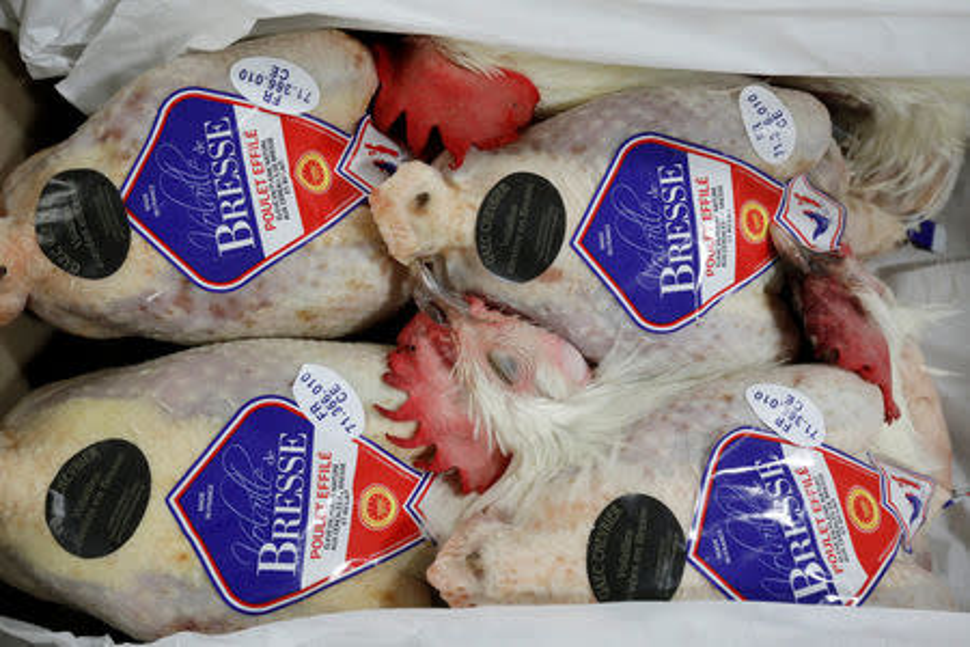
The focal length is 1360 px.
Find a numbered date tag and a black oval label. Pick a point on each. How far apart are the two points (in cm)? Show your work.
Numbered date tag: at (787, 413), depth ≈ 69.4 cm
Black oval label: at (98, 499), depth ≈ 64.5 cm
Difference in the image plane ≈ 34.1 cm
Depth difference = 69.4 - 64.5 = 4.9 cm
Straight-line distance = √(difference in the image plane² + depth difference²) = √(34.1² + 4.9²) = 34.5 cm
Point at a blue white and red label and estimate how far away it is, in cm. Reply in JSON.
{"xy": [244, 184], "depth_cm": 68.1}
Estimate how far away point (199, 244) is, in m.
0.678
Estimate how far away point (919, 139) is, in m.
0.803
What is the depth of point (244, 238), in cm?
68.4
